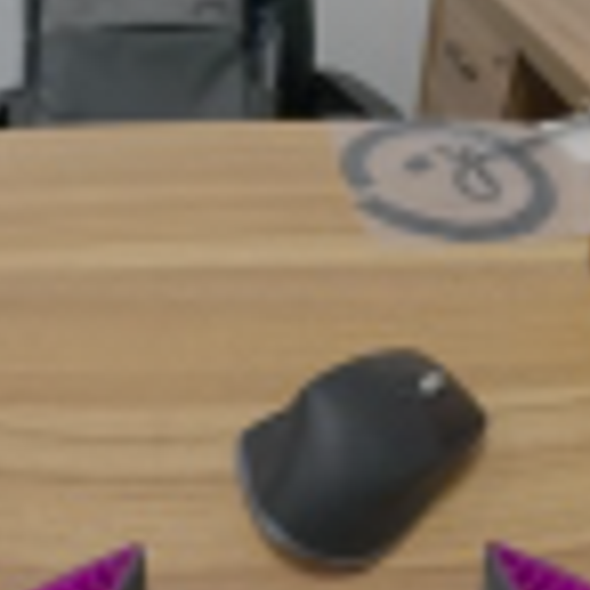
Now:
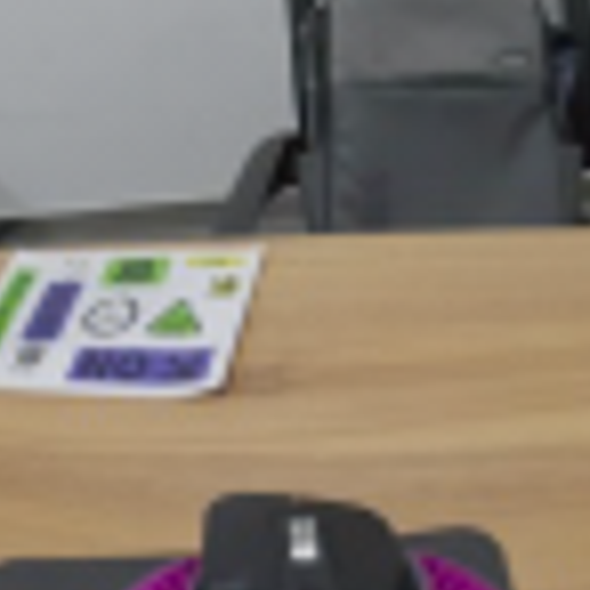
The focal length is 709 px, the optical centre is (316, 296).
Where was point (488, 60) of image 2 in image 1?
[186, 11]
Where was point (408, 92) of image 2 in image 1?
[107, 40]
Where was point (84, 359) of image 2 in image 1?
out of view
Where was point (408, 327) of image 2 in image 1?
out of view
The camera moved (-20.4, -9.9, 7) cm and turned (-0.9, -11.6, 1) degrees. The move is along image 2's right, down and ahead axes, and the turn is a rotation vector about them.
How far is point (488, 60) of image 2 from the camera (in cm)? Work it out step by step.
Same point in image 1: (186, 11)
Lens distortion: too large to triangulate
Depth: about 79.6 cm
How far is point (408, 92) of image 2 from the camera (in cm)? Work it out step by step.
Same point in image 1: (107, 40)
Lens distortion: too large to triangulate
Depth: about 79.0 cm
